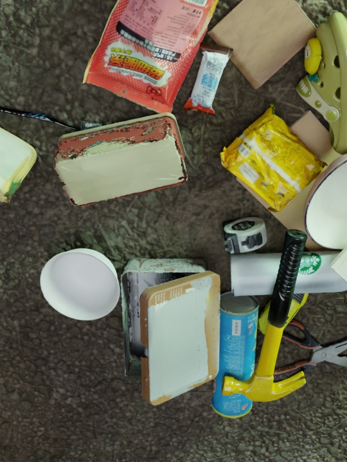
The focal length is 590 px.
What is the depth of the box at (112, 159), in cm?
80.6
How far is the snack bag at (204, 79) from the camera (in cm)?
79.9
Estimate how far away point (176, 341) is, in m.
0.80
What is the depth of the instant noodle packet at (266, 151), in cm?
84.0
